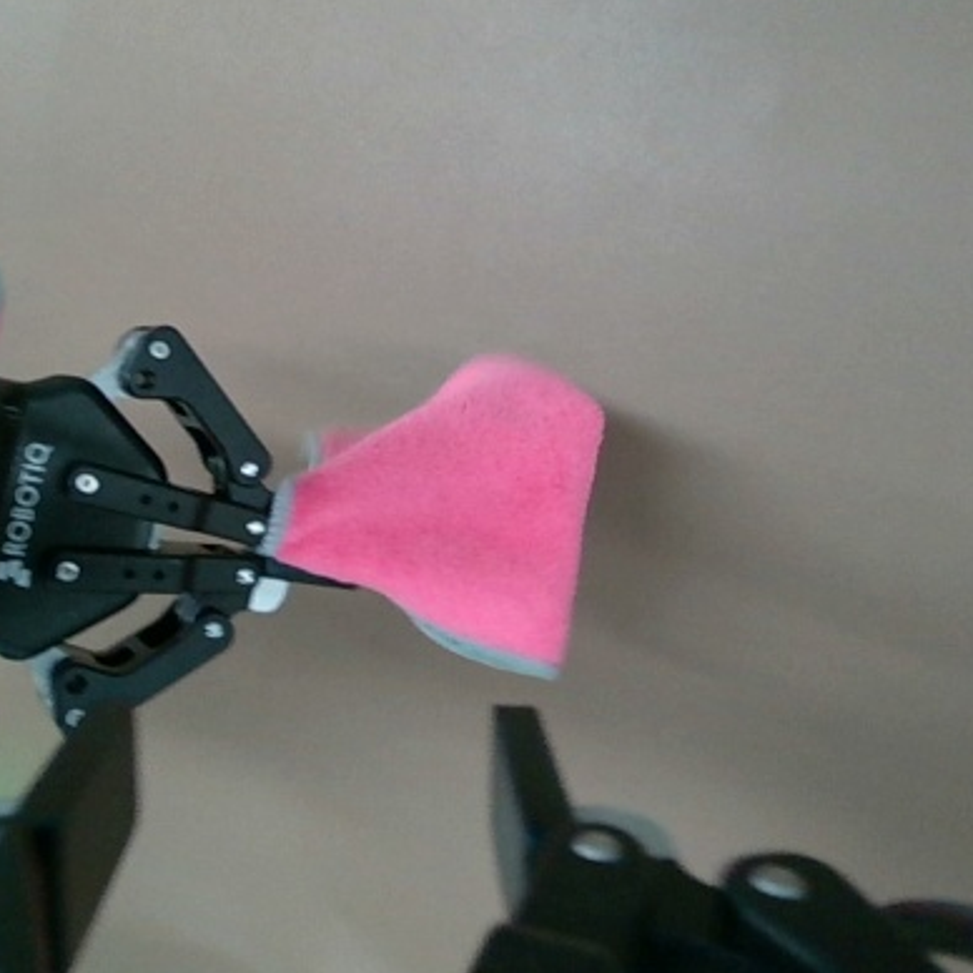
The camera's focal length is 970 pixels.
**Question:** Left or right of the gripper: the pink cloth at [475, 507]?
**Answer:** Right.

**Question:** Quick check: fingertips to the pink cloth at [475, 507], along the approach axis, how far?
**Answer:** 0.182 metres.

